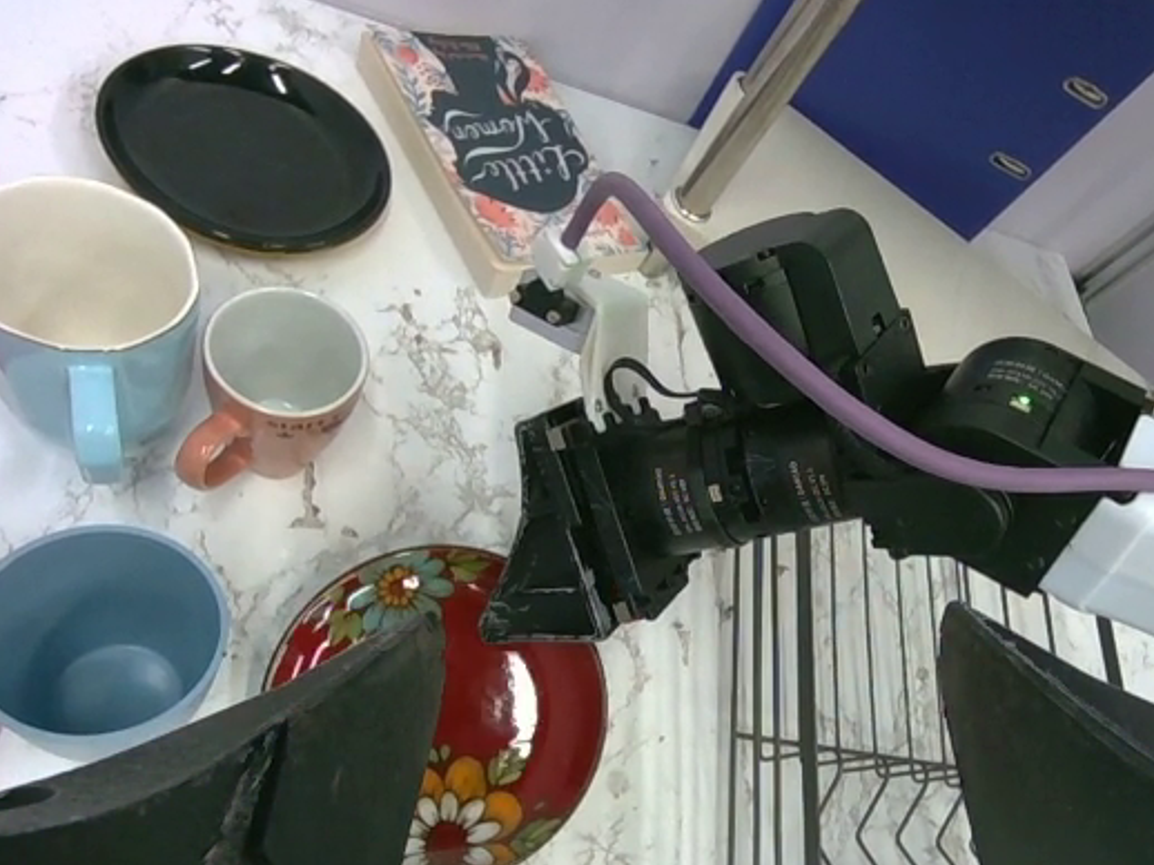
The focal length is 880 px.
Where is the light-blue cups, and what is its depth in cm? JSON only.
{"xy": [74, 322], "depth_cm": 38.0}
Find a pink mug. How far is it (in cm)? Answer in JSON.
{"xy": [275, 377], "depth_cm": 42.4}
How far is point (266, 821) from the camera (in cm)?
8.9
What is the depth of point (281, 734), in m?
0.093
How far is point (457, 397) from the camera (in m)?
0.523
